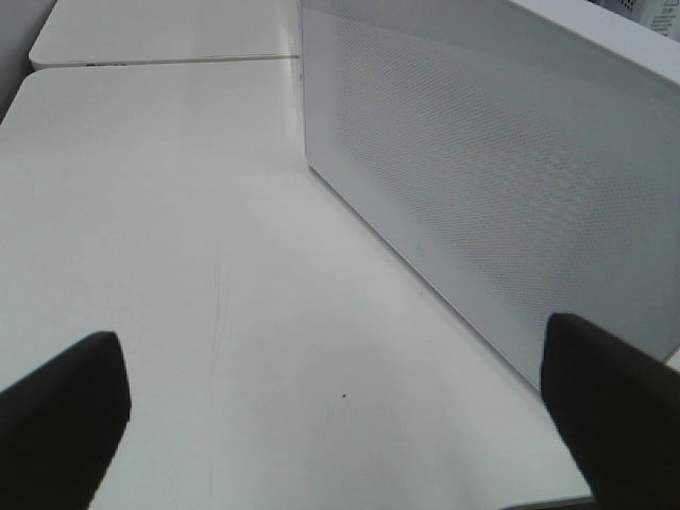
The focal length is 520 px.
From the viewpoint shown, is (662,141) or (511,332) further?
(511,332)

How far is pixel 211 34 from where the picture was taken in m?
0.738

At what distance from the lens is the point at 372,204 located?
46.5cm

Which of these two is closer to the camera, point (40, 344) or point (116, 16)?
point (40, 344)

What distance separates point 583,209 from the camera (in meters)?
0.271

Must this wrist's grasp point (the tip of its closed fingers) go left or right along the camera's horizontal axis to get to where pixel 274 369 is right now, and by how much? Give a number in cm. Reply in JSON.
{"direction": "left", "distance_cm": 4.7}

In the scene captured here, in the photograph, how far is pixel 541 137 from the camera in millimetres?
274

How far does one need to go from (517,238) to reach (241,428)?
0.223m

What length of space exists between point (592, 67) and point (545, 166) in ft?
0.198

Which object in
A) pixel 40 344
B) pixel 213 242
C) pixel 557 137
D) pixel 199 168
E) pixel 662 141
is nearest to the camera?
pixel 662 141

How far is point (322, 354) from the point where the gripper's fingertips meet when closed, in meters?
0.288

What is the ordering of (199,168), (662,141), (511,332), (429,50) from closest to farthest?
(662,141), (429,50), (511,332), (199,168)

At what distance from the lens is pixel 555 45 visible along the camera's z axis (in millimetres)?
243

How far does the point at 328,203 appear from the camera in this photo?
1.685ft

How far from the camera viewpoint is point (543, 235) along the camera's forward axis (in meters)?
0.303

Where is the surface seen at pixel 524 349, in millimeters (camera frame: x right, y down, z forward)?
(130, 82, 368)

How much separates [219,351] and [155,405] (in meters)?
0.057

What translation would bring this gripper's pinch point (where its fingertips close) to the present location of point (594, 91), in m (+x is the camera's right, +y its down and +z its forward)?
(0.115, -0.094, 0.116)

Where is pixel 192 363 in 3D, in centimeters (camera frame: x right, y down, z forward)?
(-10.9, 9.9, 39.5)

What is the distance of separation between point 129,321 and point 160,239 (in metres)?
0.087

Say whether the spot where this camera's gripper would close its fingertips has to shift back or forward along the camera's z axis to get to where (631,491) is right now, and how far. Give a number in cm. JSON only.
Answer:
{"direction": "back", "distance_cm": 2.9}

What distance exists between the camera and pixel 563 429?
0.114m

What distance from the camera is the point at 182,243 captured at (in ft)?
1.560

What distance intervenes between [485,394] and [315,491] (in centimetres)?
13.8

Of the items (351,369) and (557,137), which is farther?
(351,369)

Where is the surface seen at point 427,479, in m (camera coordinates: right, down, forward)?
(0.058, 0.160, 0.342)

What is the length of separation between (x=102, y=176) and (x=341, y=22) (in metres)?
0.300
